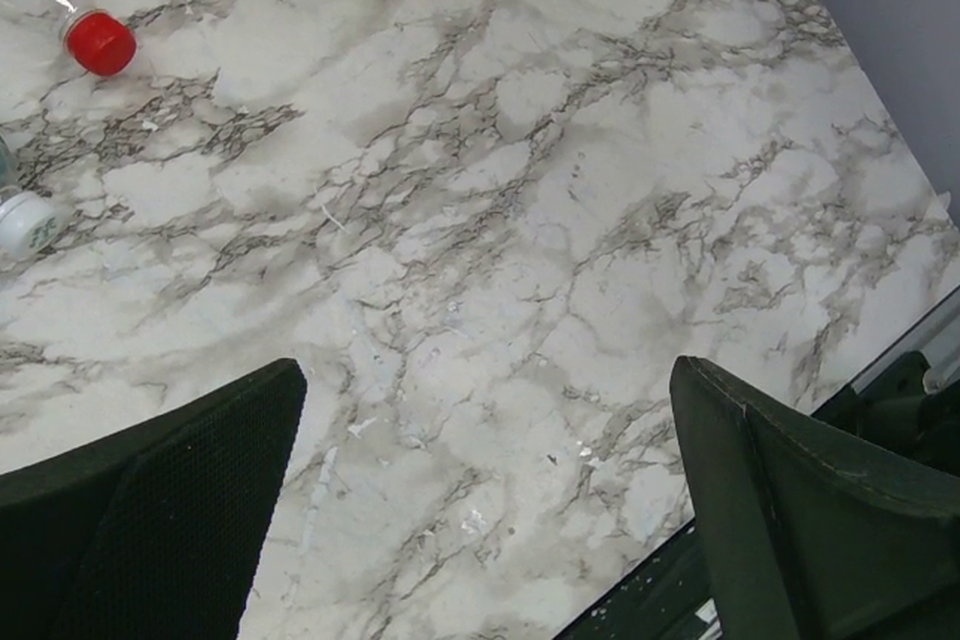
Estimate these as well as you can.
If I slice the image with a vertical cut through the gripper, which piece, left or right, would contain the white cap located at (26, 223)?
left

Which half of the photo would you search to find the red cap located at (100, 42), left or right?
left

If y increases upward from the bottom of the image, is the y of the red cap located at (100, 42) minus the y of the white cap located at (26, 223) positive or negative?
positive

